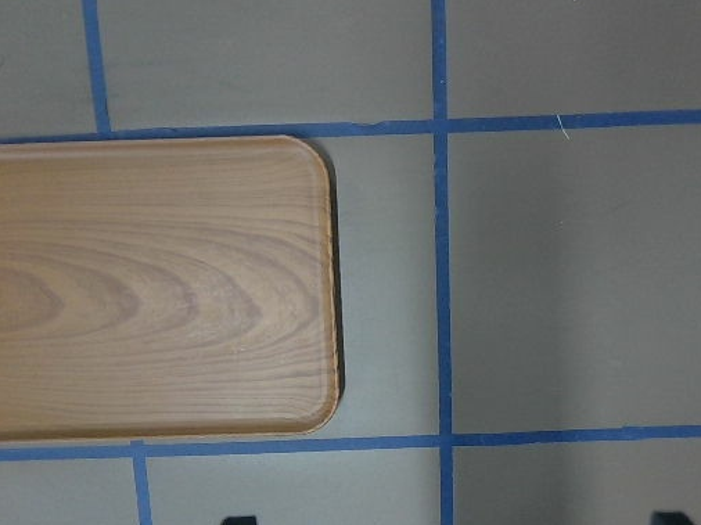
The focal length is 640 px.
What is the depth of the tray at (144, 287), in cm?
48.3
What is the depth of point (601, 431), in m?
0.501
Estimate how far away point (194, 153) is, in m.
0.462
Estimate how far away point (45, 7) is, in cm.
44.7
